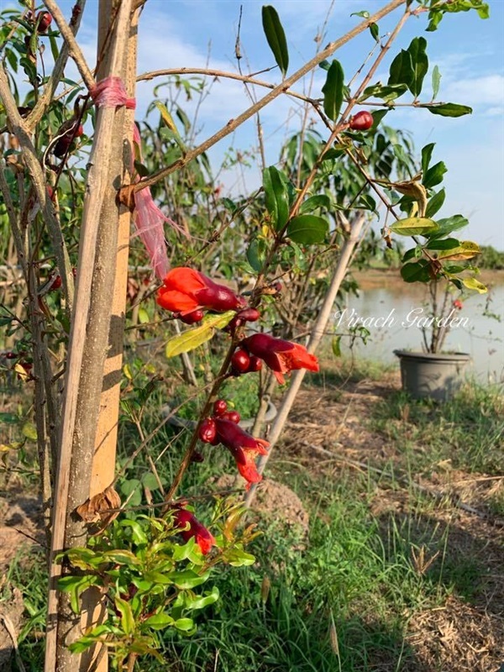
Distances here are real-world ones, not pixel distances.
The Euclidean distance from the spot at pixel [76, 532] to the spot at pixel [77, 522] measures 0.8 cm.
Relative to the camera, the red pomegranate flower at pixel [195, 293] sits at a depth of 62.3 cm.
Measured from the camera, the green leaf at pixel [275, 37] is 65.8 cm away.
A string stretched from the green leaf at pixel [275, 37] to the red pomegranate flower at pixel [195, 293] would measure 19.5 cm.
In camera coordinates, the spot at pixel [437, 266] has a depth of 70.8 cm.
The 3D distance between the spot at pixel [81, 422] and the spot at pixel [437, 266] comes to 29.3 cm.
